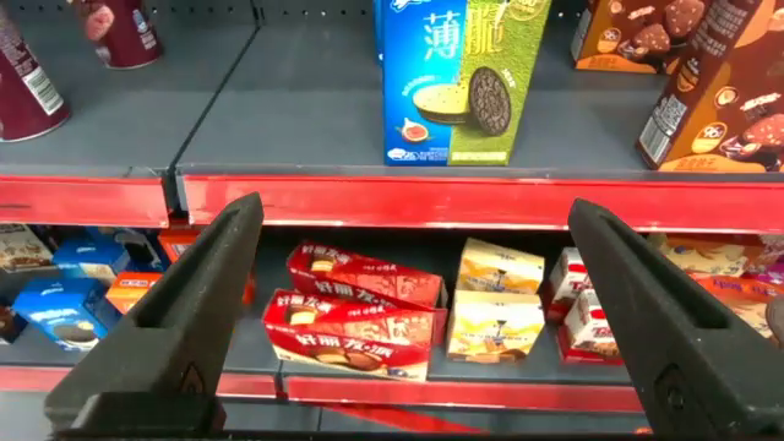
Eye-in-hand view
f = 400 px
**Figure out the length of the red biscuit box at column 358, row 337.
(A) 33.3 cm (B) 15.7 cm (C) 48.5 cm (D) 22.8 cm**
(D) 22.8 cm

